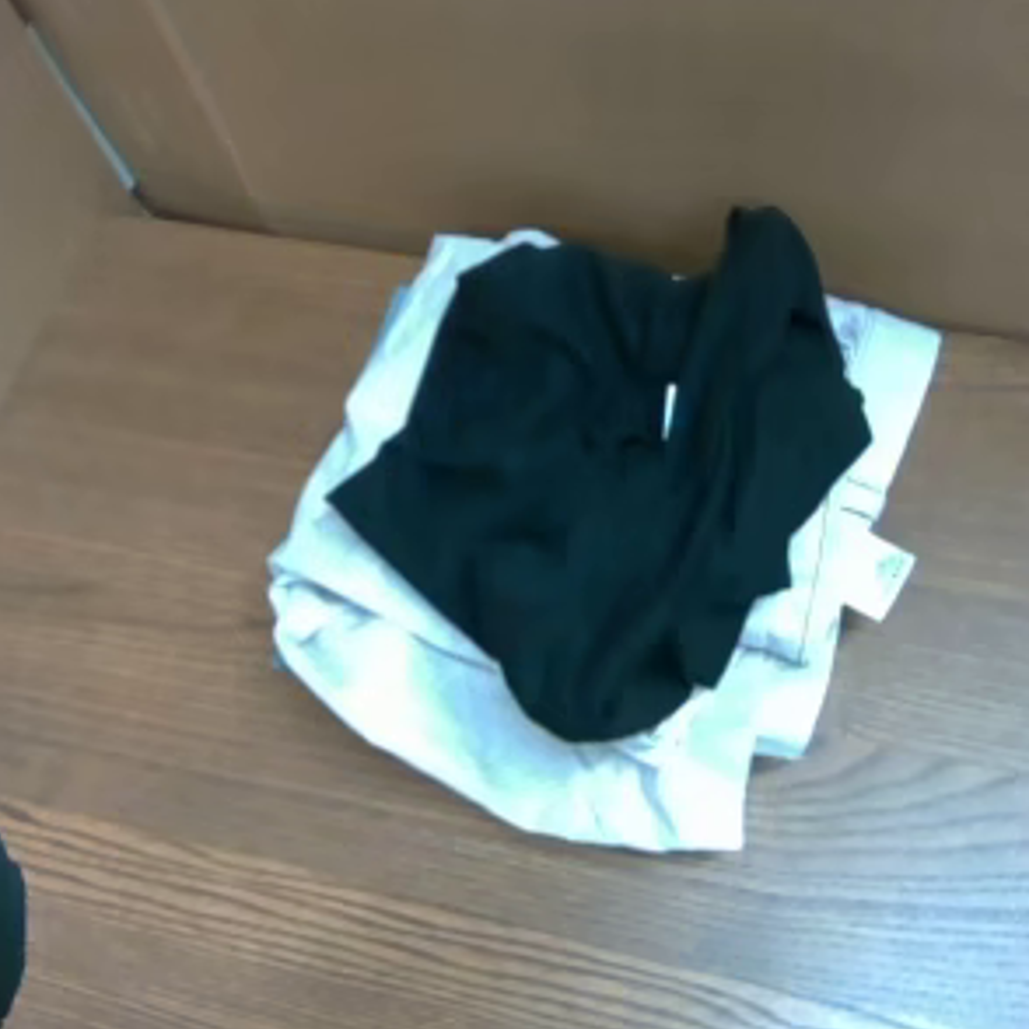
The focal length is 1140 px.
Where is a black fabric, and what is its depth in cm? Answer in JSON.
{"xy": [586, 537], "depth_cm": 48.3}
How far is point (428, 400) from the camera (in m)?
0.557
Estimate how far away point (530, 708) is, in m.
0.462
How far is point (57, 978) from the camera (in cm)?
54.4
